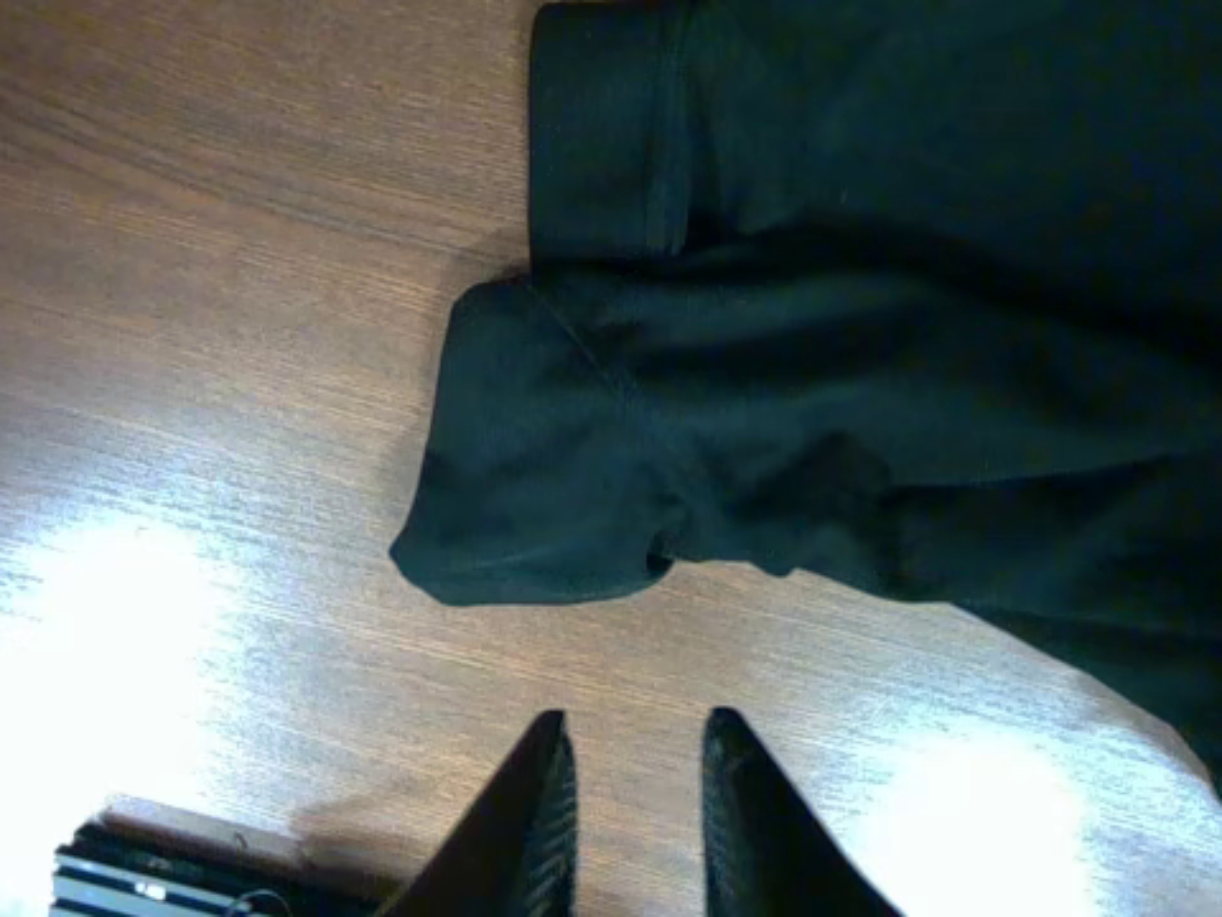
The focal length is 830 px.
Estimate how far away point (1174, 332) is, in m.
0.324
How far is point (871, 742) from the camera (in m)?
0.385
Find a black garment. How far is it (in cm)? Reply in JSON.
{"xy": [976, 329], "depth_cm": 31.6}
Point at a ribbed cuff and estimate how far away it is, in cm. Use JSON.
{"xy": [607, 85], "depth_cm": 31.2}
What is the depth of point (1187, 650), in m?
0.340
